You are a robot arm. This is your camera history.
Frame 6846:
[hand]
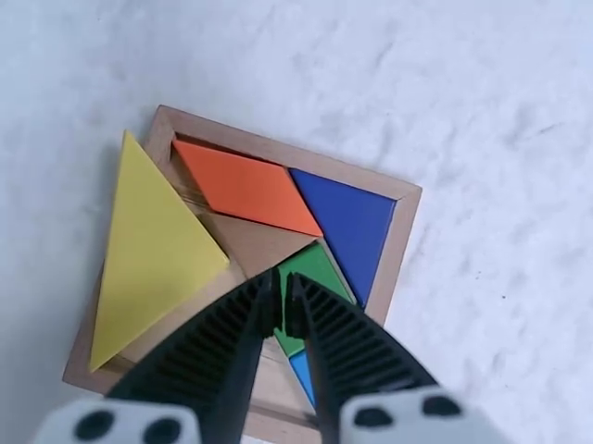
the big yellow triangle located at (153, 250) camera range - 6.9 in
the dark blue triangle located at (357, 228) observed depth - 7.3 in
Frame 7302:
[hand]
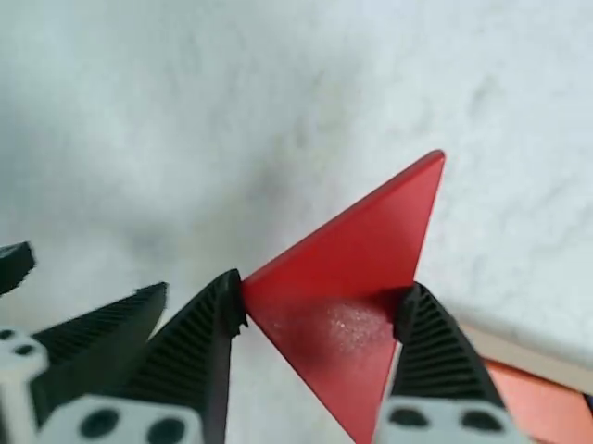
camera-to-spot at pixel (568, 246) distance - 7.0 in
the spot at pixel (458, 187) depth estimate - 7.1 in
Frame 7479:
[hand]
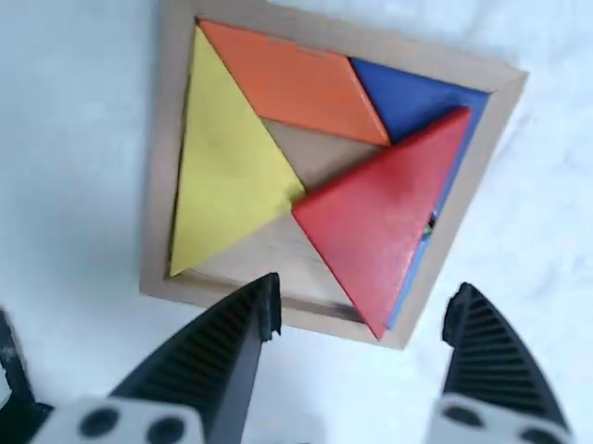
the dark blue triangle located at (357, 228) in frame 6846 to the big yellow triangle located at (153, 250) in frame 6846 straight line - 3.4 in
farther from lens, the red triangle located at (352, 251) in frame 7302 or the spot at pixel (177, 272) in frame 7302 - the spot at pixel (177, 272) in frame 7302
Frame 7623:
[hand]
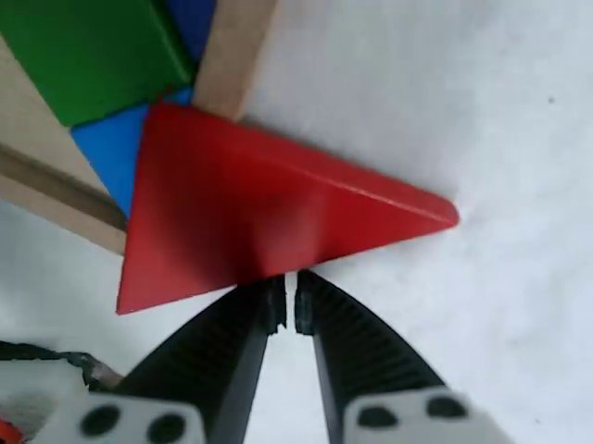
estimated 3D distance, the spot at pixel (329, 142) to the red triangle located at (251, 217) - 1.0 in
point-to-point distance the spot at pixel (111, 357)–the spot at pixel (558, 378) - 6.2 in
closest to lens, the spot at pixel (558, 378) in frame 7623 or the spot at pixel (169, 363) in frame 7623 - the spot at pixel (169, 363) in frame 7623
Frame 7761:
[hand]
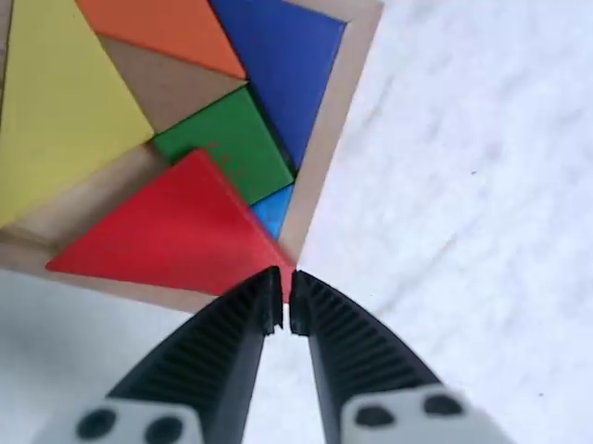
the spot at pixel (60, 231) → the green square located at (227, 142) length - 2.9 in
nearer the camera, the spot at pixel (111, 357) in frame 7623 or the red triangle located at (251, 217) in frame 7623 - the red triangle located at (251, 217) in frame 7623
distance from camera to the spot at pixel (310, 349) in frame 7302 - 5.2 in
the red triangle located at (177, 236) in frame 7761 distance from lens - 6.0 in
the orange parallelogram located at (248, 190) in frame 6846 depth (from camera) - 7.2 in
